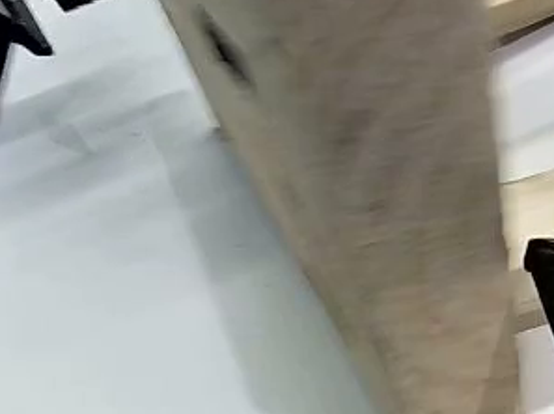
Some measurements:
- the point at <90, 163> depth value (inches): 13.3
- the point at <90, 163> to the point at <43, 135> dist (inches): 2.9
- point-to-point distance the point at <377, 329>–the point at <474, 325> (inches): 0.7
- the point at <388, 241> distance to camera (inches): 3.5
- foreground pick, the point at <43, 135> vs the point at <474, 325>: point at <474, 325>
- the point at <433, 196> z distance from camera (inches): 3.5
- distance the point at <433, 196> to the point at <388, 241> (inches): 0.4
